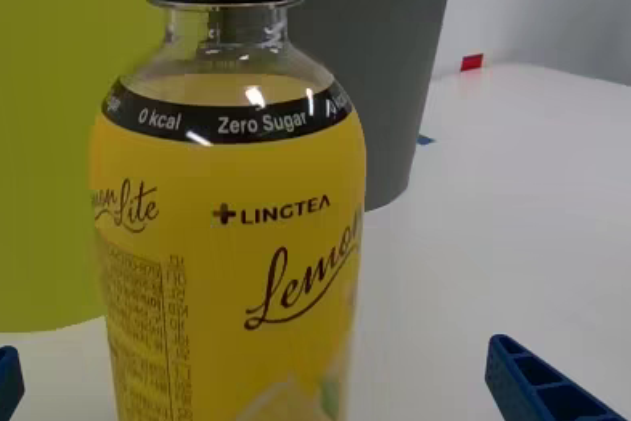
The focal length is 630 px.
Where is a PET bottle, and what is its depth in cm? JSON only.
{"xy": [225, 307], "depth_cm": 12.4}
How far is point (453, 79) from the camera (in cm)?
73.4
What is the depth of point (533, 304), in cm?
33.6
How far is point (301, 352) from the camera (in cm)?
13.4
